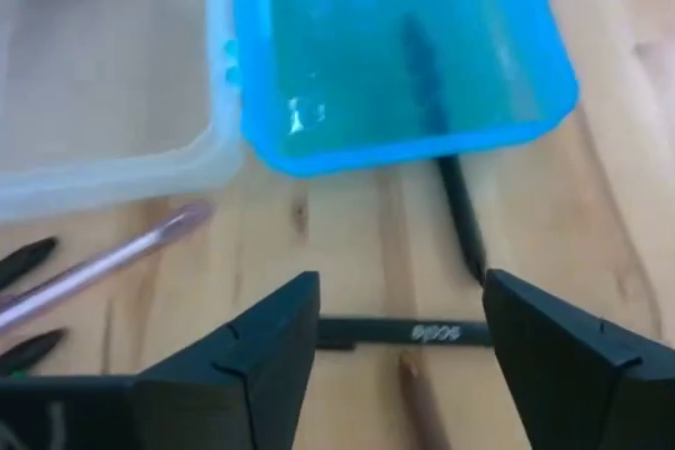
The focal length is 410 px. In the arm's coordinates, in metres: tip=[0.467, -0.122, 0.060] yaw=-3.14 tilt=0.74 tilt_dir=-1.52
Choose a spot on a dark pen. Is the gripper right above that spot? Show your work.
Dark pen: at (405, 331)
Where the gripper would land: (405, 325)
Offset right in the picture ≈ 0.000 m
Offset up in the picture ≈ -0.002 m
Picture right, in the arm's axes = (cos(yaw), sin(yaw)) = (cos(-3.14), sin(-3.14)) = (-1.000, -0.002)
Picture up, in the arm's axes = (-sin(yaw), cos(yaw)) = (0.002, -1.000)
Move = offset right × picture right + offset up × picture up = 0.000 × (-1.000, -0.002) + (-0.002) × (0.002, -1.000) = (0.000, 0.002) m
Goal = tip + move = (0.467, -0.122) + (0.000, 0.002) = (0.467, -0.120) m
Distance to move = √(0.000² + 0.002²) = 0.002 m
Lined up (within 0.02 m)? 0.002 < 0.02, so yes
